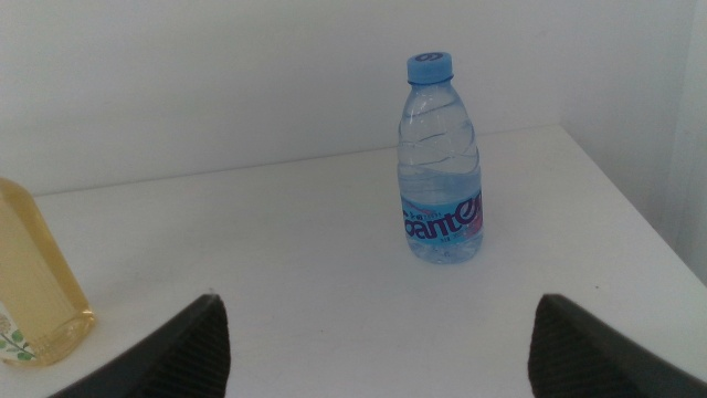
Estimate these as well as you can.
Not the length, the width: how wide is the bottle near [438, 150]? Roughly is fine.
6 centimeters
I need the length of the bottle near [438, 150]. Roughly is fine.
16 centimeters
